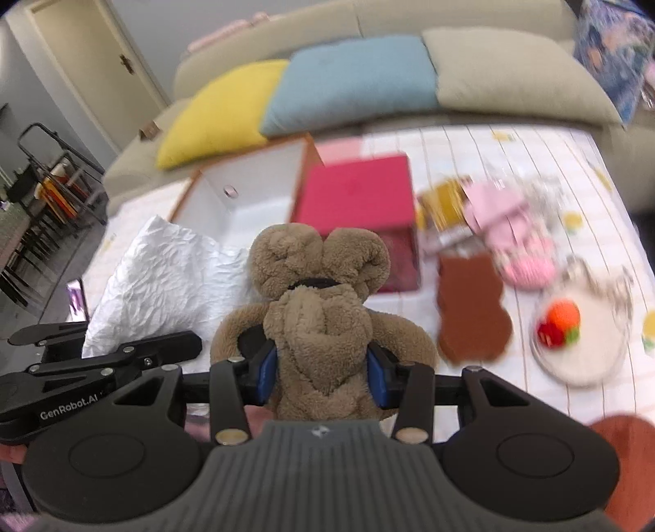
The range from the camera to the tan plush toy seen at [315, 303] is 13 cm.
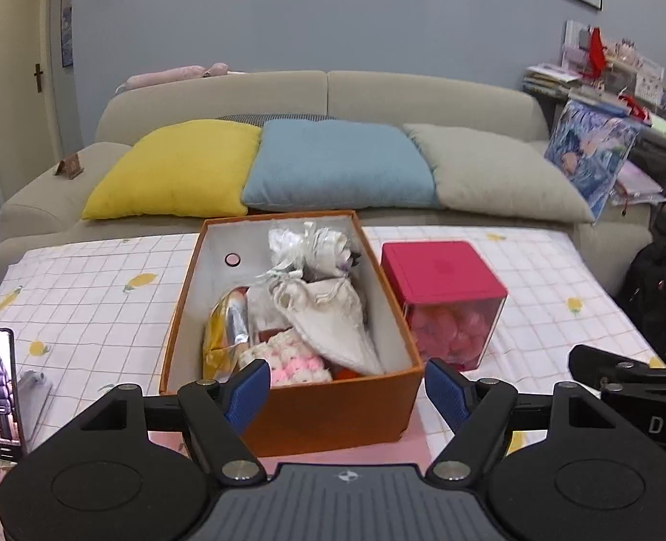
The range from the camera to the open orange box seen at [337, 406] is 28 cm.
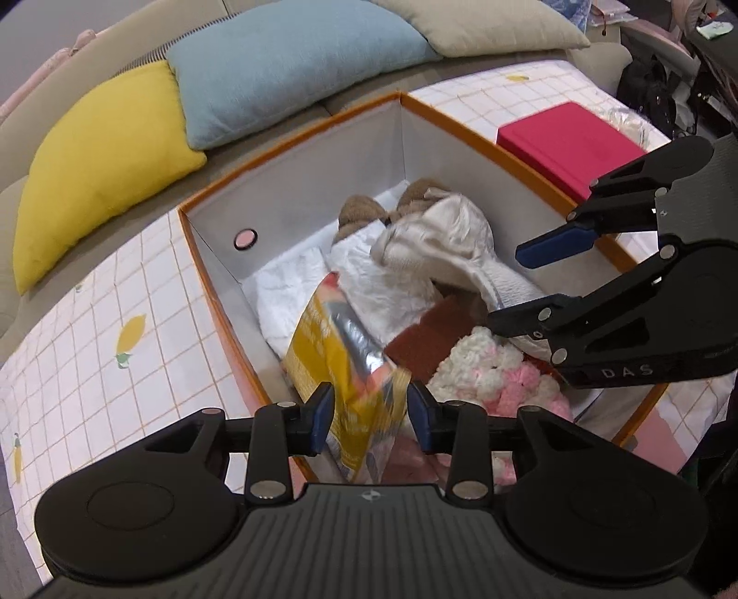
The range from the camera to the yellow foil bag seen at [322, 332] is 20 cm.
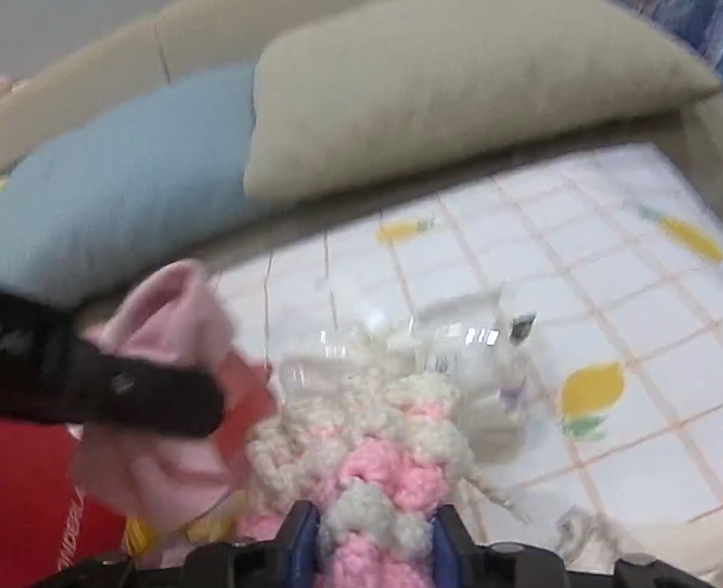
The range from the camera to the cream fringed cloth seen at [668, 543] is 19 cm.
